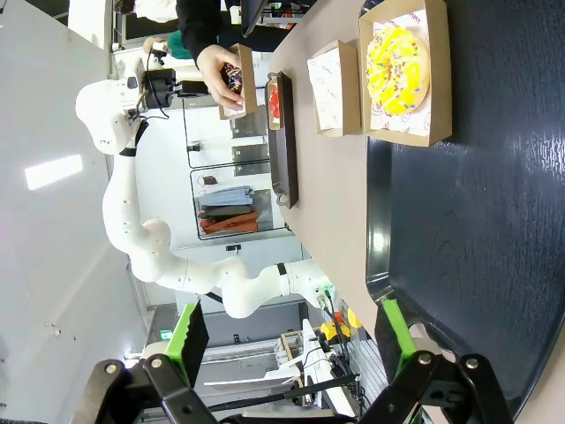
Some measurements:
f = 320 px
Operator: Let me know the depth of the surface at (518, 231). In millimetres, please. A rough figure will do.
Robot: Roughly 192 millimeters
Operator: Let me know the depth of the surface at (203, 227). In millimetres, please. A rough figure will do.
Robot: Roughly 4208 millimeters
Operator: Let me know the depth of the surface at (34, 202). In millimetres, please. A rough figure will do.
Robot: Roughly 1876 millimeters
Operator: Let me know the depth of the surface at (296, 159). In millimetres, please. A rough figure will do.
Robot: Roughly 856 millimeters
Operator: Let me know the depth of the surface at (333, 117). In millimetres, please. A rough figure will do.
Robot: Roughly 531 millimeters
Operator: Let me know the depth of the surface at (51, 98). In millimetres, please. A rough figure will do.
Robot: Roughly 2059 millimeters
Operator: Guess how far the surface at (400, 290) is from the lens. In millimetres, please. A rough figure will do.
Robot: Roughly 384 millimeters
